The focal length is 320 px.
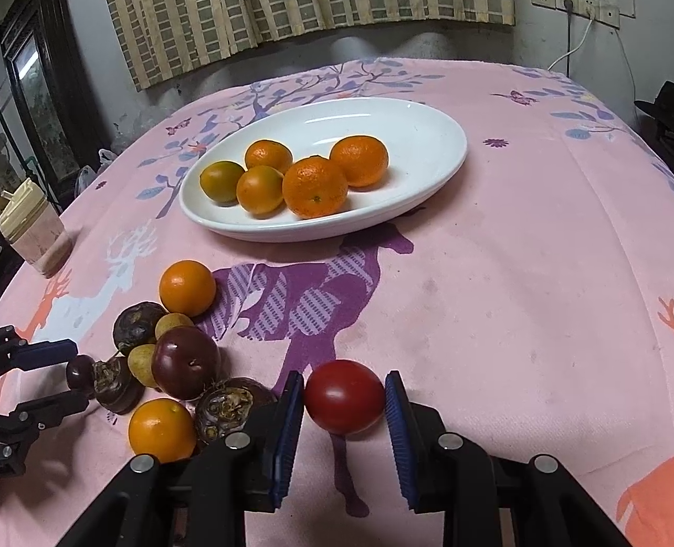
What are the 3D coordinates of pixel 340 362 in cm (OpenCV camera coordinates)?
(0.1, 3.4, 12.2)

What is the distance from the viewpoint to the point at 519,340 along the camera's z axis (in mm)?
139

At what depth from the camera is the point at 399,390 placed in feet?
0.338

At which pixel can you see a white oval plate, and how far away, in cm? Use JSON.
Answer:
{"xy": [422, 120], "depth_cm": 29.2}

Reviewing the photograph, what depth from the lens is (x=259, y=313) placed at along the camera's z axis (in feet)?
0.601

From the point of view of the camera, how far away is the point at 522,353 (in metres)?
0.134

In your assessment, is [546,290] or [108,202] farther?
[108,202]

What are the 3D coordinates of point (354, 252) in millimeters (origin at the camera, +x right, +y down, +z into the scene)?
(11, -13, 204)

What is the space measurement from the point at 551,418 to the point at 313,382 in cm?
10.6

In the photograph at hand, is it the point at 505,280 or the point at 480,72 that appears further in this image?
the point at 480,72

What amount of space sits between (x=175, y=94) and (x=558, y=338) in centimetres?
150.7

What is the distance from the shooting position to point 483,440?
11.2 centimetres

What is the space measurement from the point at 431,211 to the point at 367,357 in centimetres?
11.8

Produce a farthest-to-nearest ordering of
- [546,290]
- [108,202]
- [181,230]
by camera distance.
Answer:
[108,202], [181,230], [546,290]

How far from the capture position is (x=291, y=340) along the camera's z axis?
0.170 m

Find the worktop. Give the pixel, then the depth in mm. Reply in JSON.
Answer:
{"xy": [527, 283], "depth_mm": 159}

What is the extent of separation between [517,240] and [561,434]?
12.2 centimetres

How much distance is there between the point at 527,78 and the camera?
429mm

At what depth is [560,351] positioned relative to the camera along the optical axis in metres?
0.128
